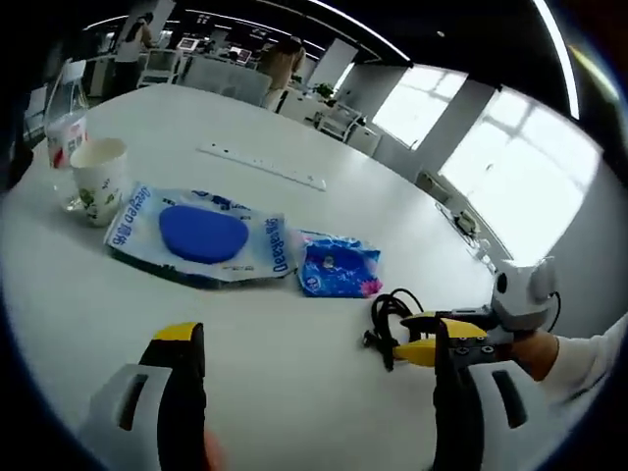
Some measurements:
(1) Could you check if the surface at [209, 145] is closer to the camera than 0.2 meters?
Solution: no
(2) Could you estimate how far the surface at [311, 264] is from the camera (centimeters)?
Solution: Depth: 25.7 centimeters.
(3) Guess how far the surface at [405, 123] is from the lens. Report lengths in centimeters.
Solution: Looks like 311.1 centimeters.
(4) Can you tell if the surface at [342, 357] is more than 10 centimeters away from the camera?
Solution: yes
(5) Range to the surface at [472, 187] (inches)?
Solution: Somewhere near 77.0 inches.
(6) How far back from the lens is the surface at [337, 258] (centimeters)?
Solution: Maybe 28.0 centimeters.
